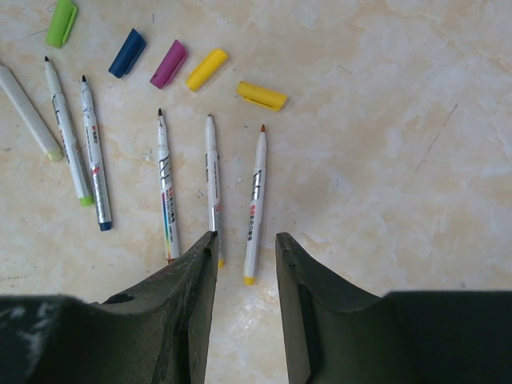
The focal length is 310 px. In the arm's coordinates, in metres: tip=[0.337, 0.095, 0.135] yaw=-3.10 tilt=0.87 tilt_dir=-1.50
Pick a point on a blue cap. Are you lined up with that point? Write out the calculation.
Blue cap: pixel (134, 46)
Where the gripper would land, going straight down: (254, 218)
Gap right in the image ≈ -0.102 m
Gap up in the image ≈ 0.143 m
Image right, in the arm's axes = (cos(yaw), sin(yaw)) = (cos(-3.10), sin(-3.10)) = (-0.999, -0.042)
Image up, in the arm's axes = (-sin(yaw), cos(yaw)) = (0.042, -0.999)
Move = gap right · image right + gap up · image up = -0.102 · (-0.999, -0.042) + 0.143 · (0.042, -0.999) = (0.108, -0.139) m
New position = tip + move = (0.337, 0.095) + (0.108, -0.139) = (0.445, -0.044) m
Distance to move = √(0.108² + (-0.139)²) = 0.176 m
Lined up (within 0.02 m)? 0.176 ≥ 0.02, so no
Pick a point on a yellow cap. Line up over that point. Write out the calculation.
Yellow cap: pixel (214, 60)
Where the gripper would land, going straight down: (254, 218)
Gap right in the image ≈ -0.034 m
Gap up in the image ≈ 0.131 m
Image right, in the arm's axes = (cos(yaw), sin(yaw)) = (cos(-3.10), sin(-3.10)) = (-0.999, -0.042)
Image up, in the arm's axes = (-sin(yaw), cos(yaw)) = (0.042, -0.999)
Move = gap right · image right + gap up · image up = -0.034 · (-0.999, -0.042) + 0.131 · (0.042, -0.999) = (0.039, -0.129) m
New position = tip + move = (0.337, 0.095) + (0.039, -0.129) = (0.376, -0.034) m
Distance to move = √(0.039² + (-0.129)²) = 0.135 m
Lined up to begin with (within 0.02 m)? 0.135 ≥ 0.02, so no
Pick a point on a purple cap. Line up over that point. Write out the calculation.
Purple cap: pixel (177, 55)
Where the gripper would land, going straight down: (254, 218)
Gap right in the image ≈ -0.065 m
Gap up in the image ≈ 0.135 m
Image right, in the arm's axes = (cos(yaw), sin(yaw)) = (cos(-3.10), sin(-3.10)) = (-0.999, -0.042)
Image up, in the arm's axes = (-sin(yaw), cos(yaw)) = (0.042, -0.999)
Move = gap right · image right + gap up · image up = -0.065 · (-0.999, -0.042) + 0.135 · (0.042, -0.999) = (0.071, -0.132) m
New position = tip + move = (0.337, 0.095) + (0.071, -0.132) = (0.408, -0.037) m
Distance to move = √(0.071² + (-0.132)²) = 0.150 m
Lined up to begin with (within 0.02 m)? 0.150 ≥ 0.02, so no
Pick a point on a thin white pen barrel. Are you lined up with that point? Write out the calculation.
Thin white pen barrel: pixel (40, 131)
Where the gripper would land, going straight down: (254, 218)
Gap right in the image ≈ -0.185 m
Gap up in the image ≈ 0.073 m
Image right, in the arm's axes = (cos(yaw), sin(yaw)) = (cos(-3.10), sin(-3.10)) = (-0.999, -0.042)
Image up, in the arm's axes = (-sin(yaw), cos(yaw)) = (0.042, -0.999)
Move = gap right · image right + gap up · image up = -0.185 · (-0.999, -0.042) + 0.073 · (0.042, -0.999) = (0.188, -0.065) m
New position = tip + move = (0.337, 0.095) + (0.188, -0.065) = (0.525, 0.030) m
Distance to move = √(0.188² + (-0.065)²) = 0.199 m
Lined up (within 0.02 m)? 0.199 ≥ 0.02, so no
